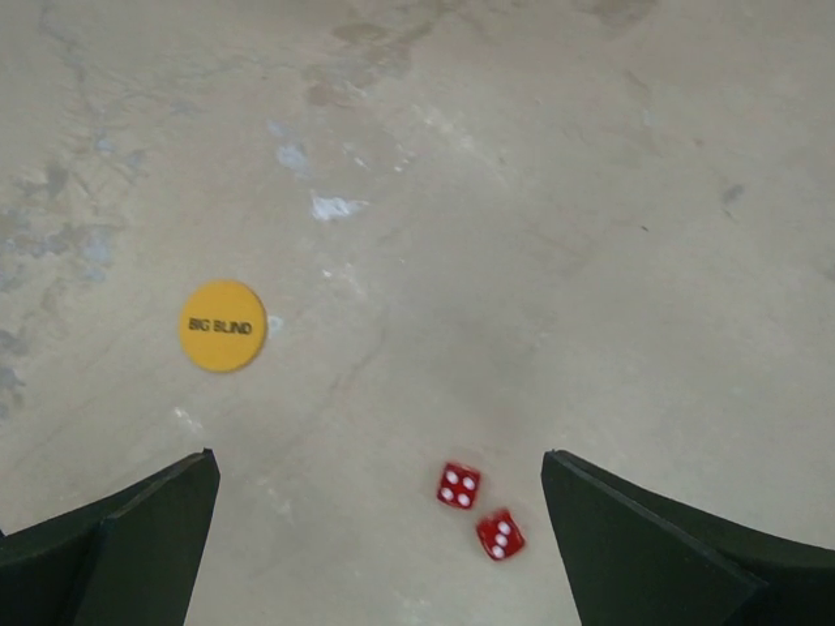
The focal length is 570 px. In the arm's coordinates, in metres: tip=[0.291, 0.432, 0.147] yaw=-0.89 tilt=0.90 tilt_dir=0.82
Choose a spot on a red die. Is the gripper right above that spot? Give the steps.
Red die: pixel (457, 492)
Where the gripper would land: (427, 434)
Error right in the picture ≈ 0.015 m
Error up in the picture ≈ -0.025 m
Picture right, in the arm's axes = (cos(yaw), sin(yaw)) = (cos(-0.89), sin(-0.89)) = (0.629, -0.777)
Picture up, in the arm's axes = (-sin(yaw), cos(yaw)) = (0.777, 0.629)
Move = error right × picture right + error up × picture up = 0.015 × (0.629, -0.777) + (-0.025) × (0.777, 0.629) = (-0.010, -0.027) m
Goal = tip + move = (0.291, 0.432) + (-0.010, -0.027) = (0.281, 0.405) m
Distance to move = √((-0.010)² + (-0.027)²) = 0.029 m
Lined up (within 0.02 m)? 0.029 ≥ 0.02, so no
